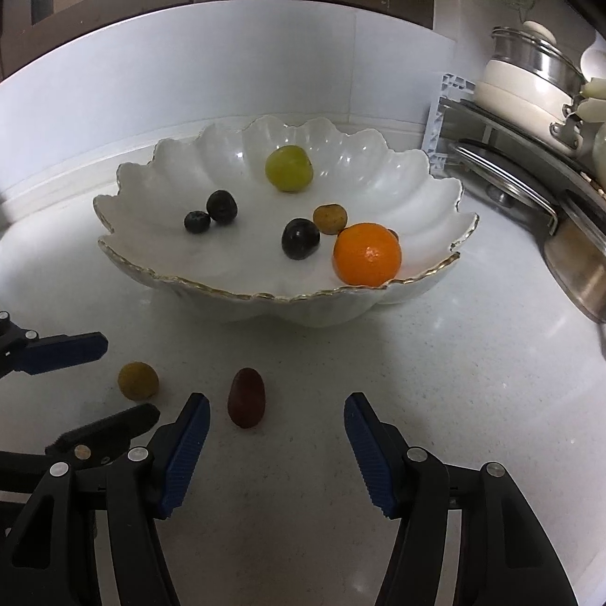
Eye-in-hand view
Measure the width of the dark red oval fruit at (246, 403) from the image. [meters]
Around 0.019 meters
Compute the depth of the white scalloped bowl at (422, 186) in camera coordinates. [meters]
Around 0.214 meters
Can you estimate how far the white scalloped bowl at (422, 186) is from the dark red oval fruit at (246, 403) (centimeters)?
Around 23.0 centimeters
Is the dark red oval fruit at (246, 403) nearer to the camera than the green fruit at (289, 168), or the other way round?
The dark red oval fruit
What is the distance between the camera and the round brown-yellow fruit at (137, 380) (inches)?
Around 5.5 inches
